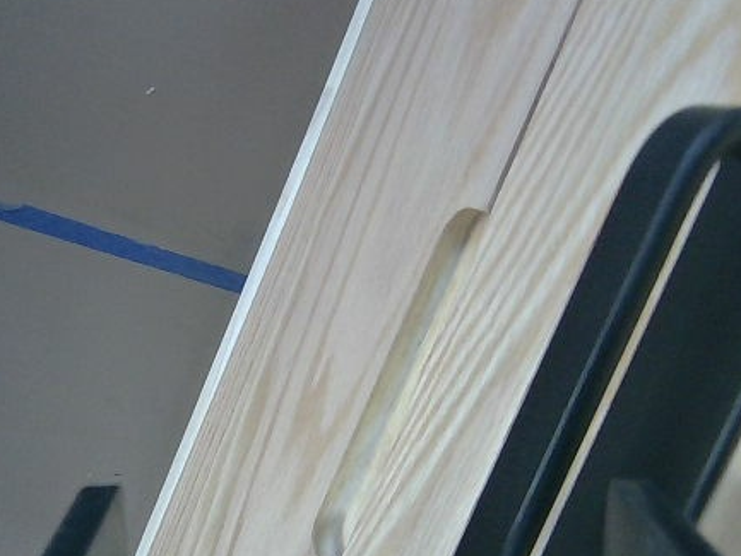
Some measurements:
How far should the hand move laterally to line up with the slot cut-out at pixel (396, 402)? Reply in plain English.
Roughly 0.014 m right for the slot cut-out at pixel (396, 402).
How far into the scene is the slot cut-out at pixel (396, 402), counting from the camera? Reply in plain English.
I'd say 0.250 m.
